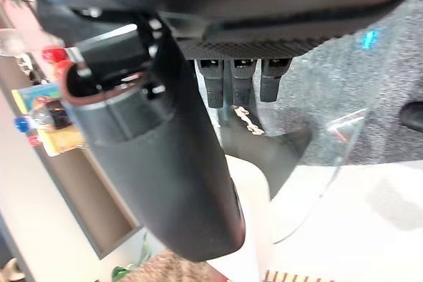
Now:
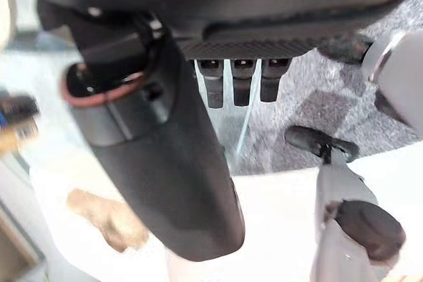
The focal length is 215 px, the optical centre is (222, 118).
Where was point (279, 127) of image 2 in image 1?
[390, 106]
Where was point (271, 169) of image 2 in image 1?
[377, 158]
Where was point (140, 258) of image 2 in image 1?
hidden
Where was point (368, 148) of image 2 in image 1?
out of view
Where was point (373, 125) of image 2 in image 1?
out of view
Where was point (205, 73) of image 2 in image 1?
on the gripper
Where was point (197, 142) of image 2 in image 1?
on the gripper
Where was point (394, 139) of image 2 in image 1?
out of view
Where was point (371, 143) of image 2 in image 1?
out of view
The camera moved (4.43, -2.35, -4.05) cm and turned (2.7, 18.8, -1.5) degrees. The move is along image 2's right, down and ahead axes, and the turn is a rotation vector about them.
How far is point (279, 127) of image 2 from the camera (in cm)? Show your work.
Same point in image 1: (390, 106)
Lens distortion: small
With the camera's turn undone = (390, 106) rotated by (-2.7, -18.8, 1.5) degrees = (297, 120)
Disparity in x = 297 − 279 = 18 px
Pixels from centre = 297 − 222 = 75 px
Depth = (focal length × move right − pixels from centre × move ahead) ÷ disparity = (215 × 4.43 − 75 × (-4.05)) ÷ 18 = (952.45 − (-303.75)) ÷ 18 = 1256.2 ÷ 18 = 69.8 cm
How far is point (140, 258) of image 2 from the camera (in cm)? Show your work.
Same point in image 1: hidden, so can't triangulate
Depth by eye ≈ 50.7 cm
